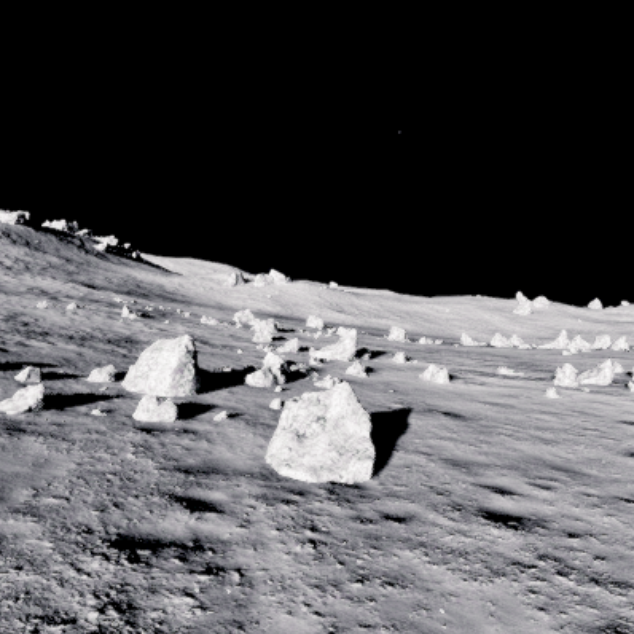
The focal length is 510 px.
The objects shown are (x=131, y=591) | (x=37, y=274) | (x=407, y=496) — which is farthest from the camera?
(x=37, y=274)

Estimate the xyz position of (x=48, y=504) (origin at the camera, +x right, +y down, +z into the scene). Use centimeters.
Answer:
(-276, 196, 604)

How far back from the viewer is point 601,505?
22.6 ft

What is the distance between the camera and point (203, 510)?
20.0 feet

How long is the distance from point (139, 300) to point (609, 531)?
4840 centimetres

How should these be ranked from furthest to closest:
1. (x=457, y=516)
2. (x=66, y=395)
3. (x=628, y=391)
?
(x=628, y=391)
(x=66, y=395)
(x=457, y=516)

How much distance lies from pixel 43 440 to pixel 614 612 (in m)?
7.59

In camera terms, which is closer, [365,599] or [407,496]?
[365,599]

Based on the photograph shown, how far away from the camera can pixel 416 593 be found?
4625 mm

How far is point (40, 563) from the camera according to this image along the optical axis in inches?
191

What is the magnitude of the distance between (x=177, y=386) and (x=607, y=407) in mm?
11838

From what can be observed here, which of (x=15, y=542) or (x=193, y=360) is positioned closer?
(x=15, y=542)

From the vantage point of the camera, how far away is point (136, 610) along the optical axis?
4.25 meters

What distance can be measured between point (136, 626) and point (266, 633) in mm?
924

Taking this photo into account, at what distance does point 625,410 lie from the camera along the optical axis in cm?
1381

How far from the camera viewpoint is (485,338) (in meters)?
70.1

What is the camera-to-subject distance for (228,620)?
4.16m

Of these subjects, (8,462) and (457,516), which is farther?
(8,462)

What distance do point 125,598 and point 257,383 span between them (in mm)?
9862

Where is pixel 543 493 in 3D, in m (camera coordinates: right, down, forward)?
(3.37, 2.60, 7.28)

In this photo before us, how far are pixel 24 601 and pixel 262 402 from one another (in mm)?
7965

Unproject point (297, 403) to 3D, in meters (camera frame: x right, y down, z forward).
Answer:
(-0.25, 1.39, 8.46)

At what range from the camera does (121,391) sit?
39.8 ft
